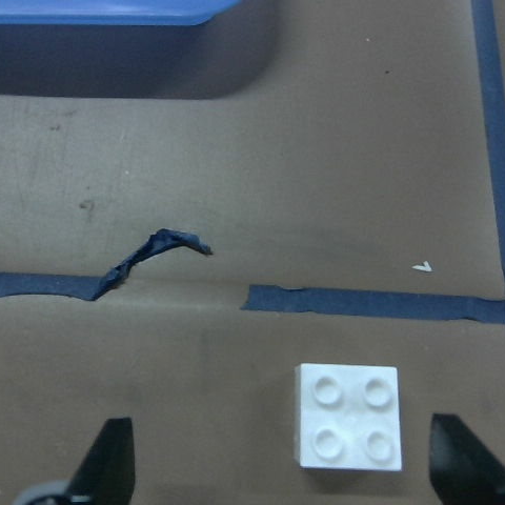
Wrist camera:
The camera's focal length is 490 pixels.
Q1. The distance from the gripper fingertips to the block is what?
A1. The block is 2.2 cm away.

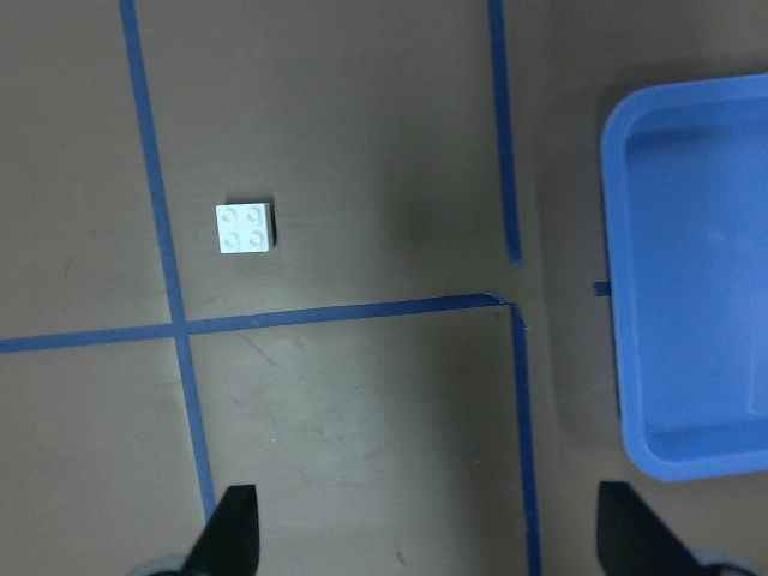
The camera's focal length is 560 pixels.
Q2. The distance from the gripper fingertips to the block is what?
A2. The block is 24.8 cm away.

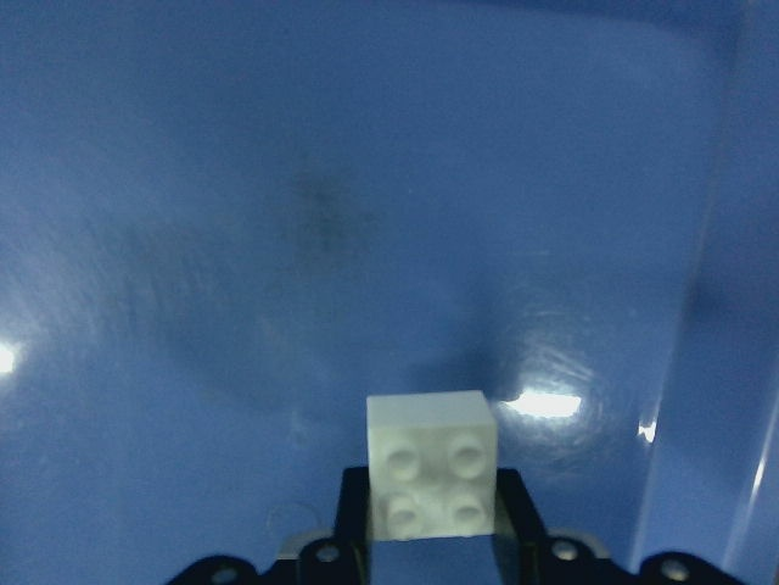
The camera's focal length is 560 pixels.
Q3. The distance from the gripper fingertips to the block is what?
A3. The block is 2.6 cm away.

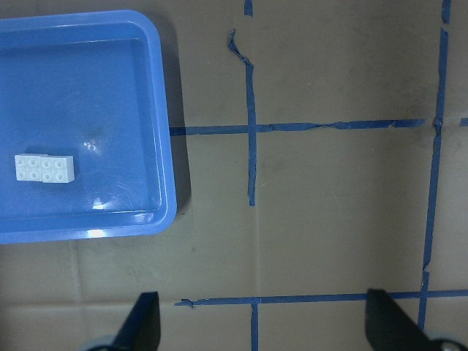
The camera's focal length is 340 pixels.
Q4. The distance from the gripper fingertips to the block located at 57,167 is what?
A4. The block located at 57,167 is 35.4 cm away.

